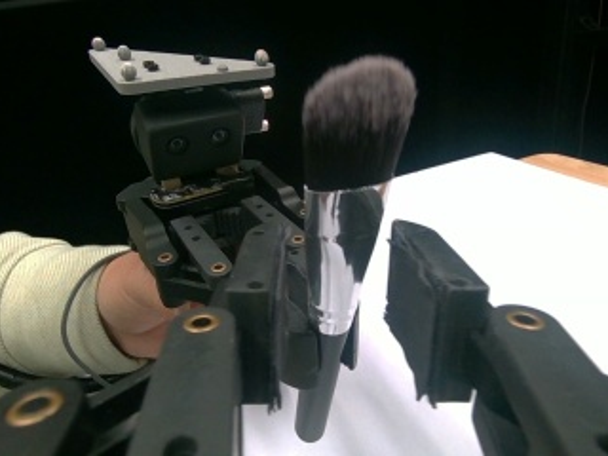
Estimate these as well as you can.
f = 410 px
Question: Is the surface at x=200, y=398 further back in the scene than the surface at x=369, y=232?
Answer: no

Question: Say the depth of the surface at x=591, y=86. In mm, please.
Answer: 1275 millimetres

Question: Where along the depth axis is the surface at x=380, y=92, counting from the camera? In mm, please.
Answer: 71 millimetres

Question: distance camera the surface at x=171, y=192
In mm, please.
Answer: 189 millimetres

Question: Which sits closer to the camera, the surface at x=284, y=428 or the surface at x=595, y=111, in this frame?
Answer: the surface at x=284, y=428

